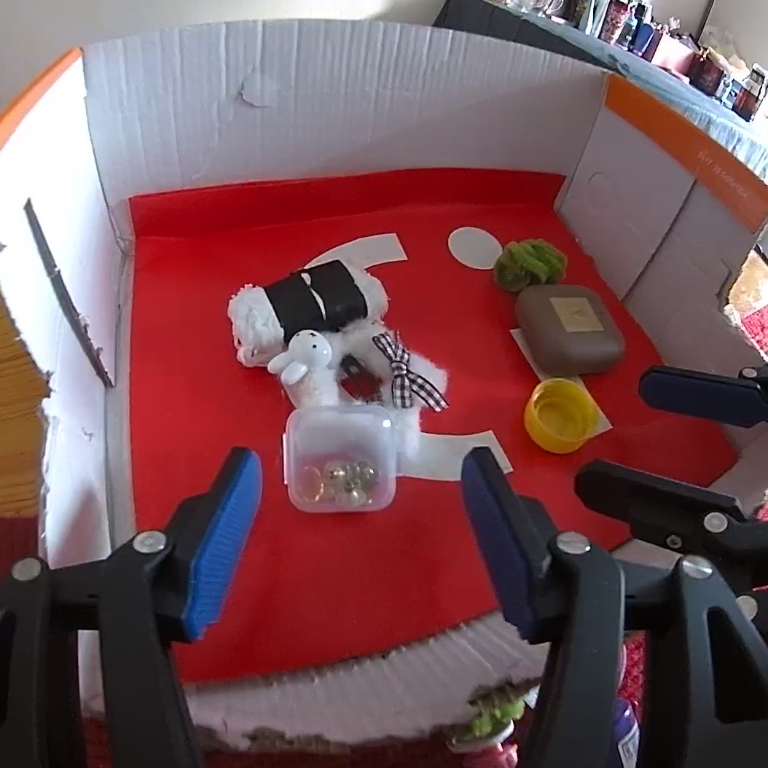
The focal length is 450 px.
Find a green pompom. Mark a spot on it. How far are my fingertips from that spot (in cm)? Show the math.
Where the fingertips would meet: at (360, 459), depth ≈ 13.1 cm
Green pompom: at (527, 263), depth ≈ 20.3 cm
Forward = object depth - fingertip depth = 20.3 - 13.1 = 7.2 cm
Right of the fingertips ≈ 8.1 cm
Down from the fingertips ≈ -7.3 cm
Straight-line distance = √(forward² + right² + down²) = √(7.2² + 8.1² + (-7.3)²) = 13.1 cm
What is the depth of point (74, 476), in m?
0.107
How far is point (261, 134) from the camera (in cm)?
19.0
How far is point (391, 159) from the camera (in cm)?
22.2
